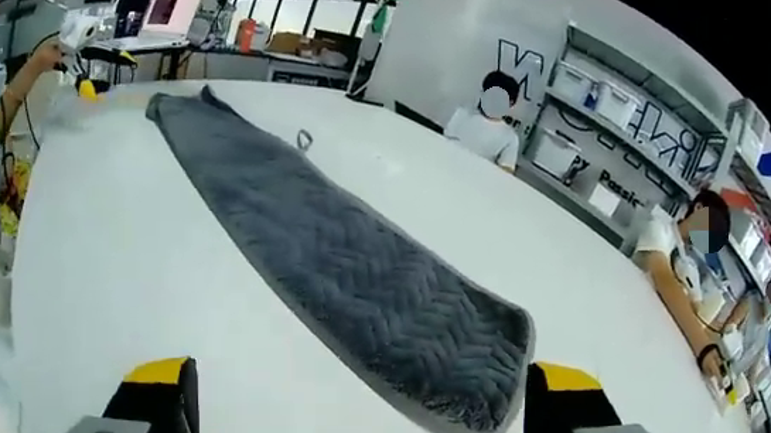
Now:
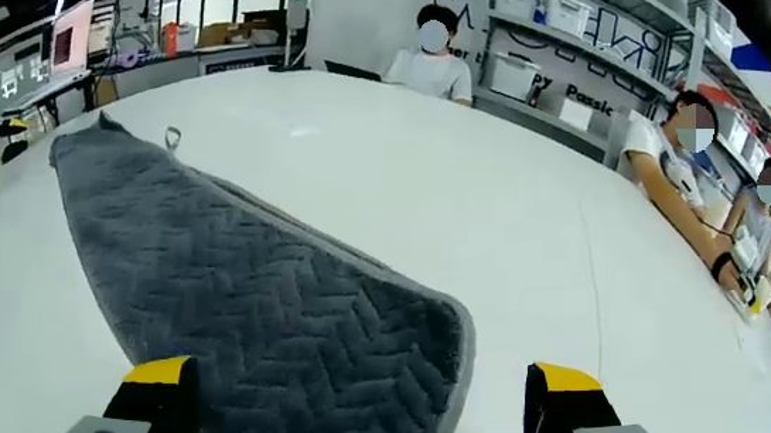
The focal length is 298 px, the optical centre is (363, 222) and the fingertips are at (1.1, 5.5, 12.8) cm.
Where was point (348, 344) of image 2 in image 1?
[462, 323]
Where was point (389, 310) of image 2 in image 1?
[483, 308]
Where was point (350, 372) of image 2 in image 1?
[465, 339]
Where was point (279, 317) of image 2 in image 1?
[418, 298]
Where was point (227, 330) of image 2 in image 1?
[385, 299]
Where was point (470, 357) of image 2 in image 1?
[532, 345]
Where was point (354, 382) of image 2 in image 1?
[467, 345]
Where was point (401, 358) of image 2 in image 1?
[492, 337]
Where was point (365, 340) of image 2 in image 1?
[470, 323]
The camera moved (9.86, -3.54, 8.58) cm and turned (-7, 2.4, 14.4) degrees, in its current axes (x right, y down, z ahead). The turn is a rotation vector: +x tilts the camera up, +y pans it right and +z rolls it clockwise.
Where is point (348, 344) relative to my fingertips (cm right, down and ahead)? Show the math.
In image 1: (462, 323)
Lens distortion: too large to triangulate
Depth ≈ 16.1 cm
Right of the camera ≈ -0.8 cm
Down from the camera ≈ 7.0 cm
Offset = (right, down, depth) - fingertips = (-0.8, 7.0, 16.1) - (1.1, 5.5, 12.8) = (-1.9, 1.5, 3.3) cm
Between the fingers? no
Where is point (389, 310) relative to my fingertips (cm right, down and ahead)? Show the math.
In image 1: (483, 308)
Lens distortion: too large to triangulate
Depth ≈ 18.3 cm
Right of the camera ≈ 1.7 cm
Down from the camera ≈ 5.6 cm
Offset = (right, down, depth) - fingertips = (1.7, 5.6, 18.3) - (1.1, 5.5, 12.8) = (0.6, 0.1, 5.5) cm
Between the fingers? no
